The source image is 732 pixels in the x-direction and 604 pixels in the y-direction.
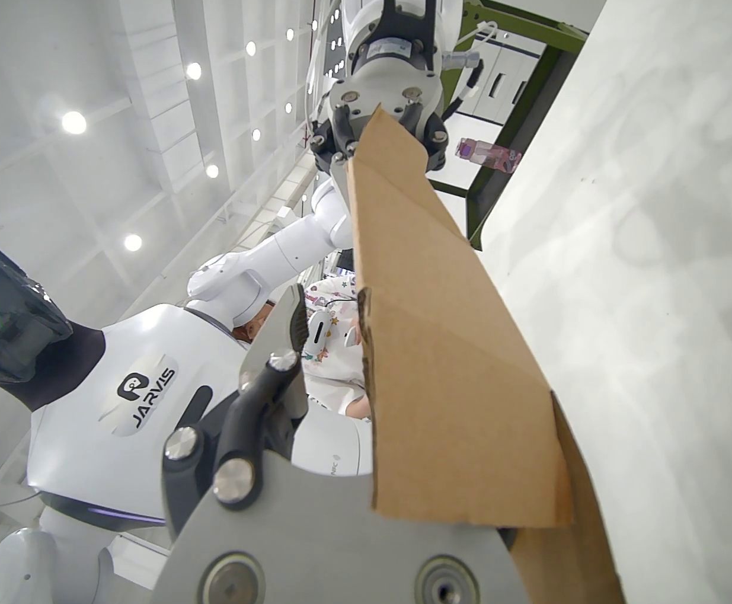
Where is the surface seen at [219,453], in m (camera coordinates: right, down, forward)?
(-0.033, 0.034, 0.063)

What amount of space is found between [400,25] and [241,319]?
20.56 inches

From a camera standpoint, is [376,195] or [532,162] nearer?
[376,195]

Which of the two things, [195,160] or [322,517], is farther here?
[195,160]

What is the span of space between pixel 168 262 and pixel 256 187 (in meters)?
2.33

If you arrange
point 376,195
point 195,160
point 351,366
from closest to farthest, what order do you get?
1. point 376,195
2. point 351,366
3. point 195,160

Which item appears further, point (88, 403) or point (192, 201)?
point (192, 201)

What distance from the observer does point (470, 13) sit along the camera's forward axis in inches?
19.79

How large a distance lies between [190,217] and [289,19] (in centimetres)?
403.0

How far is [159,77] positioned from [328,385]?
189.77 inches

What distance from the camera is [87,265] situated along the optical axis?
137.00 inches

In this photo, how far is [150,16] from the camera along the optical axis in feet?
9.17

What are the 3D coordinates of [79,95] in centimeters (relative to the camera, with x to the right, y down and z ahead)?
(-340.5, -242.1, 269.8)

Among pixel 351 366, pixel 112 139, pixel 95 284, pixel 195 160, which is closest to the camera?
pixel 351 366

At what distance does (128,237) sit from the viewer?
3832 mm

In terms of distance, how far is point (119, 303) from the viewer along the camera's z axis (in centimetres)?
409.2

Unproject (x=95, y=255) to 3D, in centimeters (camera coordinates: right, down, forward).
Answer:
(-376.4, -63.2, 353.5)

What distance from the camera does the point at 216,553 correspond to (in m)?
0.05

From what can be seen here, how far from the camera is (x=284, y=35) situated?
4.49m

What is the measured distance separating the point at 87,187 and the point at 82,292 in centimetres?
143.5

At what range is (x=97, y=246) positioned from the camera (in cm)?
349.8

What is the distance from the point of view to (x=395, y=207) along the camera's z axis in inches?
3.74
